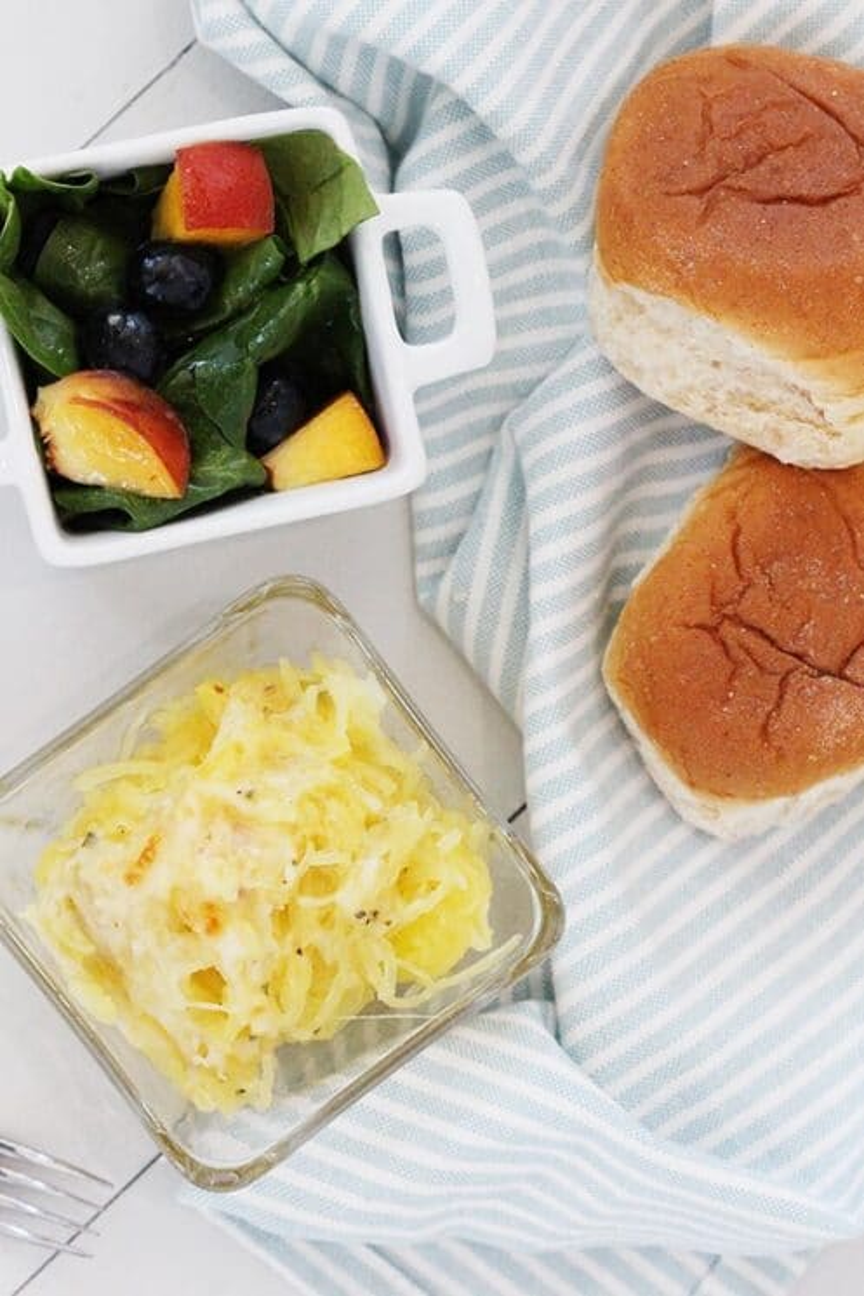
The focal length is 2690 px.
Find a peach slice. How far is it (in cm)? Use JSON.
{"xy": [113, 434], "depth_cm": 55.9}
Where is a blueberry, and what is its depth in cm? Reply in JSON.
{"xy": [277, 407], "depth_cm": 57.9}
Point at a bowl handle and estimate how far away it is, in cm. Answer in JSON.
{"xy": [461, 275], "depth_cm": 57.2}
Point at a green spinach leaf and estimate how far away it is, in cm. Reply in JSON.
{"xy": [219, 399], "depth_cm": 57.6}
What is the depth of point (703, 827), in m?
0.63
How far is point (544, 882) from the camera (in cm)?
60.4
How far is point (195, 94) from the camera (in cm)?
62.7
